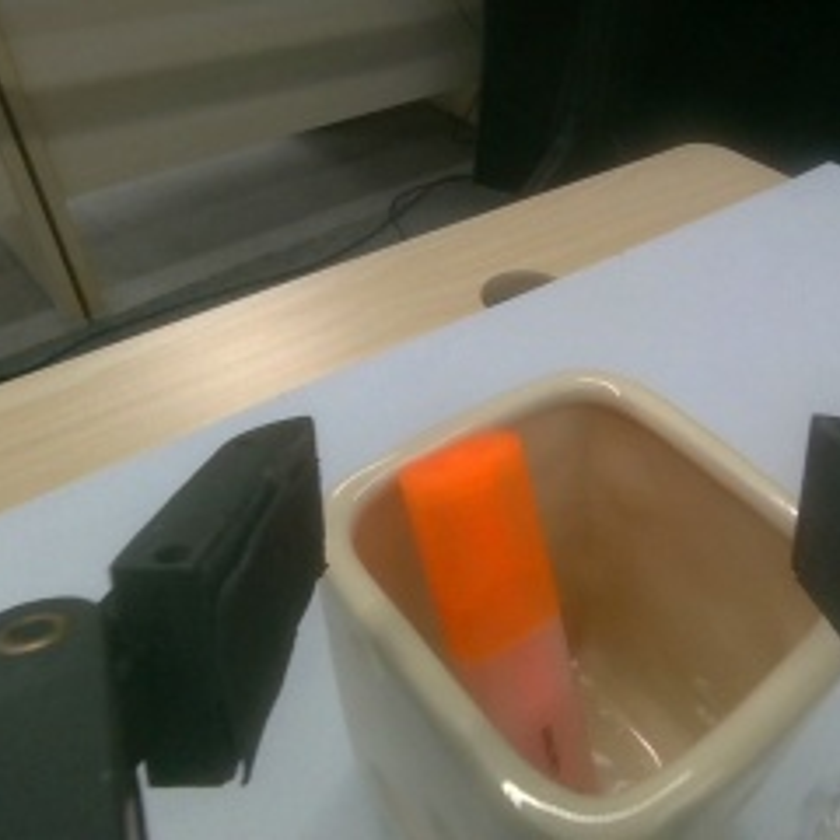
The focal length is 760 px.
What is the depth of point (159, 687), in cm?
6.8
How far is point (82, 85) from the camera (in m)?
1.208
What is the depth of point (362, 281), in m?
0.418
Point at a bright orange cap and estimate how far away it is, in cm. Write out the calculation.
Location: (467, 484)
Edges: (455, 444), (509, 647)
Apparent size = sqrt((509 - 455)^2 + (647 - 444)^2) = 210 px
True size ≈ 4.2 cm
Distance from the camera = focal length * true size / apparent size = 760 * 4.2 / 210 = 15.2 cm
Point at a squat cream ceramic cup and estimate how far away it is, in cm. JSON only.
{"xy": [712, 656], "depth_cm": 18.2}
